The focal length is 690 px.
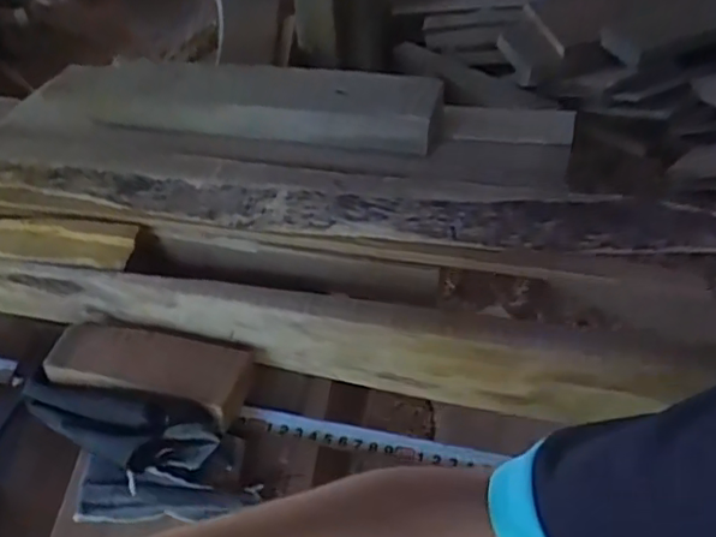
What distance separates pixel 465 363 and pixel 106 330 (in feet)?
0.819

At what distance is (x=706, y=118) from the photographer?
1.820 meters

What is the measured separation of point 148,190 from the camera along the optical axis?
0.553 meters

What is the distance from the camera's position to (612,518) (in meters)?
0.238

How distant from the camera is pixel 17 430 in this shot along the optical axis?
17.22 inches

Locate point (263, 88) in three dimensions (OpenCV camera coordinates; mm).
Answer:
(-93, -175, 671)

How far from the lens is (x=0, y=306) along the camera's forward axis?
1.746ft

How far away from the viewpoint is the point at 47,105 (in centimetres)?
65.8

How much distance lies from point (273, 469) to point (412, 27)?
1.819 m

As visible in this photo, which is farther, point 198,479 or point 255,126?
point 255,126

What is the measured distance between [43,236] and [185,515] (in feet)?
0.926

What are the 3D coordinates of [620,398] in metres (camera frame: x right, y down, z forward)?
(0.156, 0.079, 0.438)

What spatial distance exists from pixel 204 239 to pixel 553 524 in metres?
0.372

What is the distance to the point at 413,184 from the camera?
52.2cm

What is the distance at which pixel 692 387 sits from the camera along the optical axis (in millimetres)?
431

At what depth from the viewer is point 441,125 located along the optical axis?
0.595 m

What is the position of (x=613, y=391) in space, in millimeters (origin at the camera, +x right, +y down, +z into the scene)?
(151, 74, 436)

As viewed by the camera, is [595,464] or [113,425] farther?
[113,425]

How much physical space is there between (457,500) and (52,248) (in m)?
0.404

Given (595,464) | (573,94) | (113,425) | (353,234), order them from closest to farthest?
(595,464) < (113,425) < (353,234) < (573,94)

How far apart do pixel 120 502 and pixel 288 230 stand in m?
0.235

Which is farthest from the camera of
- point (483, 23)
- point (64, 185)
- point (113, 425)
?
point (483, 23)
